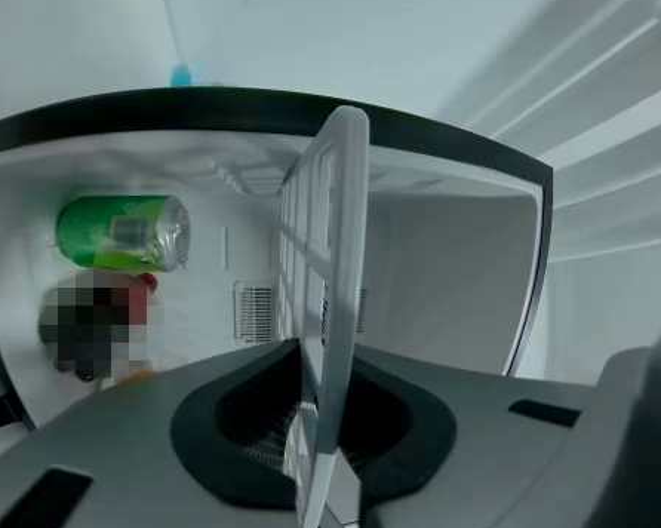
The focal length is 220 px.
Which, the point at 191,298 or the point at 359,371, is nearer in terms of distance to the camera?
the point at 359,371

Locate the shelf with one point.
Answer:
(329,291)

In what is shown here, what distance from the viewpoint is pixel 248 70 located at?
385 mm

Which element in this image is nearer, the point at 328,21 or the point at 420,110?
the point at 328,21

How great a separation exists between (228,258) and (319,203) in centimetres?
21.5

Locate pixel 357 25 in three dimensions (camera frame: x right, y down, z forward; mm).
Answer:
(73, -498, 316)

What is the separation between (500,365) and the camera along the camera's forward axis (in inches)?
7.35

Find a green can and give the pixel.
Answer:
(125, 235)

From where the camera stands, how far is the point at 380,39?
0.356m

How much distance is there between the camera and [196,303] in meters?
0.267

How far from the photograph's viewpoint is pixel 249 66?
375 mm

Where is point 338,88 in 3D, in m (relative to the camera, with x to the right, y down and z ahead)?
(0.032, -0.481, 0.501)

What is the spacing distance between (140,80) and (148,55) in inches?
2.16

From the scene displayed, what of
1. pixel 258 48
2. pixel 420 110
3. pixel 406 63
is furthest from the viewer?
pixel 420 110

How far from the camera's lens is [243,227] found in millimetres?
261

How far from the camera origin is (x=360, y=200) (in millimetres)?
65

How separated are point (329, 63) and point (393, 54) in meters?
0.166

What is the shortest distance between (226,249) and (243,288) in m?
0.055

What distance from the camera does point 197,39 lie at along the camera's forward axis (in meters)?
0.271
